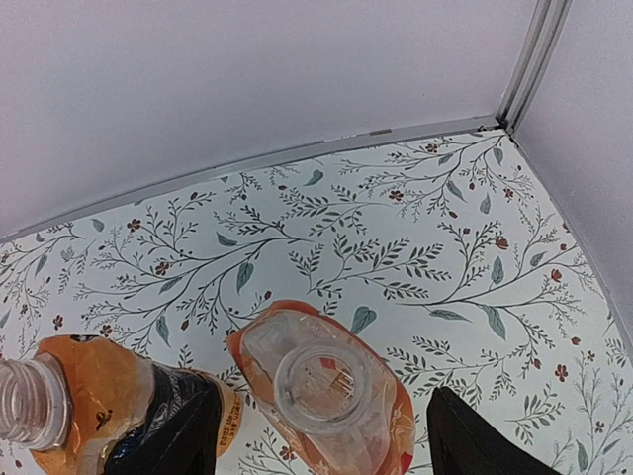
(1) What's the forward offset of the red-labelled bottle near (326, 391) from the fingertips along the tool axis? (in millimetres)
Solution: approx. 28 mm
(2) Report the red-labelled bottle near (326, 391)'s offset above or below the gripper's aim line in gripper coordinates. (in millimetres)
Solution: down 27 mm
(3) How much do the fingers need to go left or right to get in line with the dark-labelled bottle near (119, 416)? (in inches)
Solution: left 2.9 in
